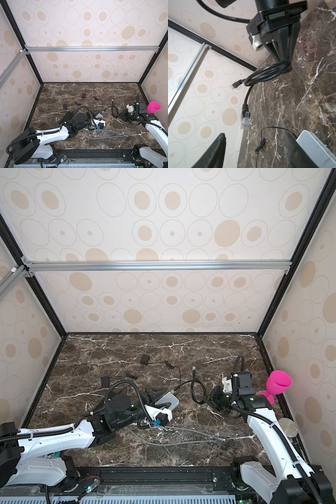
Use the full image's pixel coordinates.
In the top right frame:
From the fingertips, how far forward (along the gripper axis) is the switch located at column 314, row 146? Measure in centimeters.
6.3
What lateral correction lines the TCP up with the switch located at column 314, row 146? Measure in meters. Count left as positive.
-0.133
